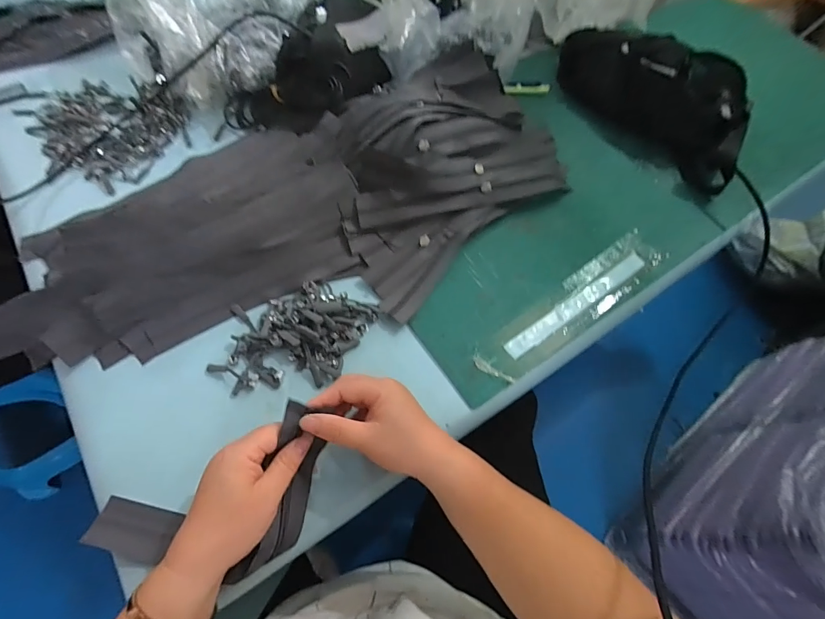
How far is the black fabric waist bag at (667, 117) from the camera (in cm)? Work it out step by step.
Opposite edges: (563, 42), (736, 167)
True size parallel to the image plane ≈ 31.0 cm
Apparent size = √((736 − 563)² + (167 − 42)²) = 213 px
Focal length ≈ 400 px
Distance from the camera = focal length × true size / apparent size = 400 × 31.0 / 213 = 58.2 cm
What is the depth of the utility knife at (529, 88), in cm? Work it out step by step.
Opposite edges: (503, 89), (550, 89)
True size parallel to the image plane ≈ 7.2 cm
Apparent size = 550 − 503 = 47 px
Distance from the camera = focal length × true size / apparent size = 400 × 7.2 / 47 = 61.3 cm
